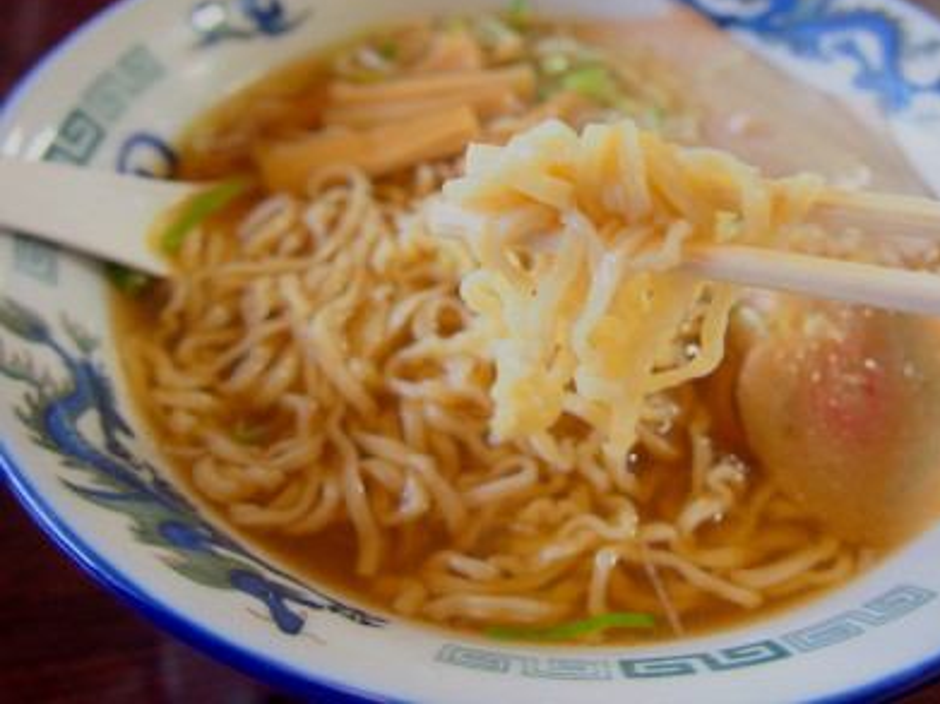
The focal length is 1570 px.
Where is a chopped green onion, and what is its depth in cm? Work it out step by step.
Pixel: (578, 628)
Edge pixels: (489, 635), (655, 621)
Apparent size = √((655 - 489)² + (635 - 621)²) = 167 px
Actual size ≈ 2.8 cm
Depth = focal length × actual size / apparent size = 1570 × 2.8 / 167 = 26.3 cm
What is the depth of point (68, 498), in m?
0.234
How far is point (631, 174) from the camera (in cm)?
24.0
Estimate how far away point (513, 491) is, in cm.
28.5
